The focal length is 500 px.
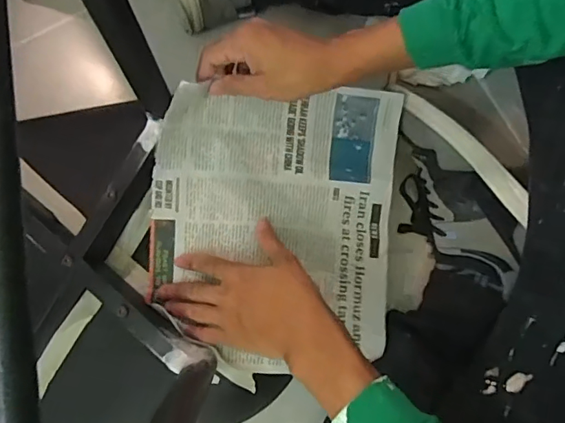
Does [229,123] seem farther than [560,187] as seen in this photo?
Yes

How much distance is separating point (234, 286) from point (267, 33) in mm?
235

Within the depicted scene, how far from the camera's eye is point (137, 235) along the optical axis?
0.551 m

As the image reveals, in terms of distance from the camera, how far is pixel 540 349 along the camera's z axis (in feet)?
1.393

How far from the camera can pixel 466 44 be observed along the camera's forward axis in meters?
0.416

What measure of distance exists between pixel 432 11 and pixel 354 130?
157 mm

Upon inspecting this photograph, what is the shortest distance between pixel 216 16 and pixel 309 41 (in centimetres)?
22.9

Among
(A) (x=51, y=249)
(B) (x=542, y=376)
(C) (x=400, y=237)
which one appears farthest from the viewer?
(C) (x=400, y=237)

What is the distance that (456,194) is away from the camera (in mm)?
550

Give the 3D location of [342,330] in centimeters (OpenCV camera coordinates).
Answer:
(4.9, 9.7, 40.3)

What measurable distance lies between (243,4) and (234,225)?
0.291 meters

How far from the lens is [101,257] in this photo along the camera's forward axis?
557 mm

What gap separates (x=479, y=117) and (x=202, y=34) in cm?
37.6

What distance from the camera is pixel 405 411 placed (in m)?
0.369

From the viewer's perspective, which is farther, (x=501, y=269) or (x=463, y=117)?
(x=463, y=117)

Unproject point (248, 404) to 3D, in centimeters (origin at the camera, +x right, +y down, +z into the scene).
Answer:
(-4.0, 22.8, 58.6)

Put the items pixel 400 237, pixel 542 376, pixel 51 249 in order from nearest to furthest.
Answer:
pixel 542 376 < pixel 51 249 < pixel 400 237

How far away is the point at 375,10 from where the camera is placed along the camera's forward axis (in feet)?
1.960

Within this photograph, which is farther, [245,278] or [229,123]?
[229,123]

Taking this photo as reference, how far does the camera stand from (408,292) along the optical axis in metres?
0.595

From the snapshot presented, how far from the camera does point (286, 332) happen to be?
0.416m

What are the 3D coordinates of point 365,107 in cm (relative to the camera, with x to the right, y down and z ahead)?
(9.0, -11.3, 53.9)

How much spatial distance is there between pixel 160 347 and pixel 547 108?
421 mm
